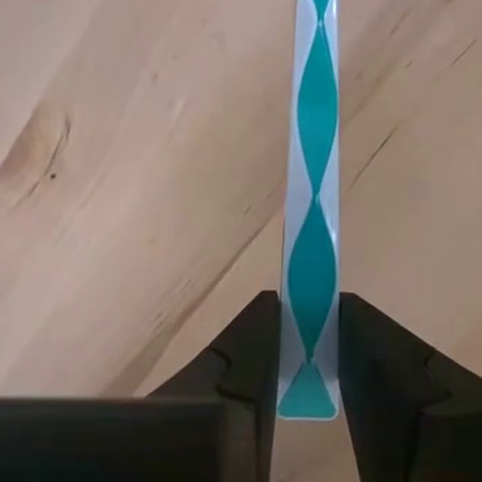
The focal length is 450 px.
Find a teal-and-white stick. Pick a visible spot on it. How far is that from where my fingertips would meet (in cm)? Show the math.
Where the fingertips would meet: at (316, 311), depth ≈ 10.9 cm
Teal-and-white stick: at (308, 357), depth ≈ 9.5 cm
Ahead = object depth − fingertip depth = 9.5 − 10.9 = -1.4 cm
Right of the fingertips ≈ -0.3 cm
Down from the fingertips ≈ 0.7 cm
Straight-line distance = √(ahead² + right² + down²) = √((-1.4)² + (-0.3)² + 0.7²) = 1.6 cm
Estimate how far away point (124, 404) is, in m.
0.035
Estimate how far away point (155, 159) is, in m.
0.168
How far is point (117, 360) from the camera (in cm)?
19.2
